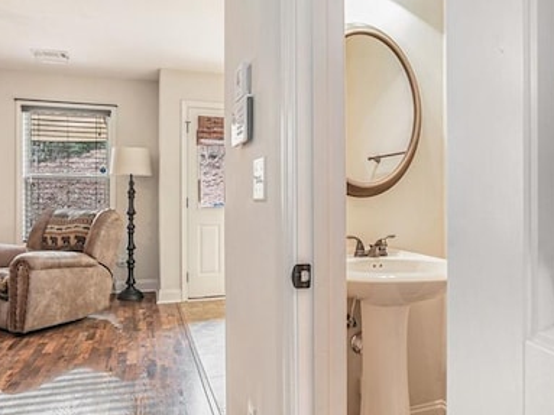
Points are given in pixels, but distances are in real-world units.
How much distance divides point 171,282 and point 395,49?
3.75m

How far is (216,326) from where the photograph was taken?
162 inches

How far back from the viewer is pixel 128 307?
4.87 metres

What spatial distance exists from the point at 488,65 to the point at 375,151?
167 centimetres

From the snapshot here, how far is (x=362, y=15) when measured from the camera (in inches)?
79.0

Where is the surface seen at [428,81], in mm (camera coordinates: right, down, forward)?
(679, -562, 2085)

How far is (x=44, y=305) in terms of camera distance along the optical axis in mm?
3916

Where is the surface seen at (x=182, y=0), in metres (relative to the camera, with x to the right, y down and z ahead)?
(-0.64, -1.42, 3.34)

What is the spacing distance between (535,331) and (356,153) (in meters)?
1.69

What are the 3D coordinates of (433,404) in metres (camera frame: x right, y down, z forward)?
(0.69, 0.86, 2.10)

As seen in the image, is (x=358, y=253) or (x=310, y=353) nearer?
(x=310, y=353)

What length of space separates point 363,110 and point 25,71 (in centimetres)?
448

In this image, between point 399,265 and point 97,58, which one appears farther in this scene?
point 97,58

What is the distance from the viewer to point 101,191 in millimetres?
5534

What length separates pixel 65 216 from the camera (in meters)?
4.72

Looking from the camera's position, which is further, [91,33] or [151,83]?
[151,83]

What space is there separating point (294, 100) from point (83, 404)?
7.18ft

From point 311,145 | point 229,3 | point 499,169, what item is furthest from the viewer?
point 229,3

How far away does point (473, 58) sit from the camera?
39cm

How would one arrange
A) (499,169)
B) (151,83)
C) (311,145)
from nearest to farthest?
(499,169) < (311,145) < (151,83)

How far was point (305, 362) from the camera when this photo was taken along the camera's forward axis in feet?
3.72

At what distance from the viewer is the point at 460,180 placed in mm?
411

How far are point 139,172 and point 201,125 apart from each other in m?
0.81
